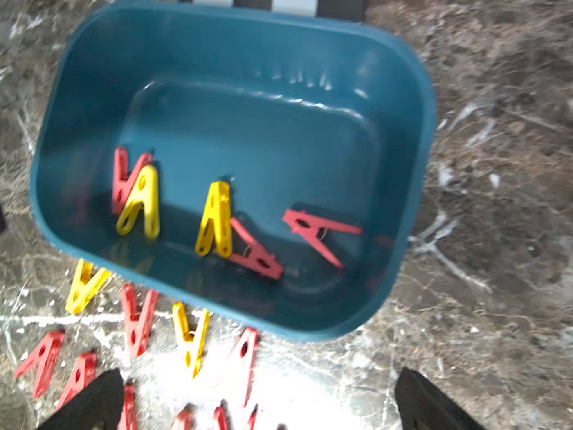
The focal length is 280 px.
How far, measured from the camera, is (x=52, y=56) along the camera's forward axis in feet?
0.864

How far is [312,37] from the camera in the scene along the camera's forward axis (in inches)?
6.52

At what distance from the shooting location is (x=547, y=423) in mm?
190

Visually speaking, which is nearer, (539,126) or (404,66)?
(404,66)

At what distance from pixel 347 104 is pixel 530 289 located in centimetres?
16.9

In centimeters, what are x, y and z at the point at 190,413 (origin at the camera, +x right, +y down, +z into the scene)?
(-7.9, 15.1, 21.3)

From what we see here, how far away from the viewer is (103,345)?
0.228 metres

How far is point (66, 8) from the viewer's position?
26.7 cm

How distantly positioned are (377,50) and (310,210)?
0.103 m

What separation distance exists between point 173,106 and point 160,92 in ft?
0.063

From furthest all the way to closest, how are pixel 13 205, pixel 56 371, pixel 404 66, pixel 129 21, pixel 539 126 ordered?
pixel 13 205 > pixel 56 371 > pixel 539 126 > pixel 129 21 > pixel 404 66

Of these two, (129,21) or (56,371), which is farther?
(56,371)

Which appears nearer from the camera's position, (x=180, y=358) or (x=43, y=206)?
(x=43, y=206)

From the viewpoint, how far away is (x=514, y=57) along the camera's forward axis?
215 millimetres

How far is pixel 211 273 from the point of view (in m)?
0.207

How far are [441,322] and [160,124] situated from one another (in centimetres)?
26.5

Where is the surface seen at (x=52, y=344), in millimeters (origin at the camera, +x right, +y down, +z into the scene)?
(-211, 109, 223)

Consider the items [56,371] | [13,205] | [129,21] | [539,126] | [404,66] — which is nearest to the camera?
[404,66]

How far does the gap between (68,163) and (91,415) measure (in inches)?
7.53

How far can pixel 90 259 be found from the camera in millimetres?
166

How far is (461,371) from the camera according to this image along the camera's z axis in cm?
19.8

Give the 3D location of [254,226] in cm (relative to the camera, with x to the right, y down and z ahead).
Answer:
(-2.7, 0.9, 22.0)

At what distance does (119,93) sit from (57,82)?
0.049 m
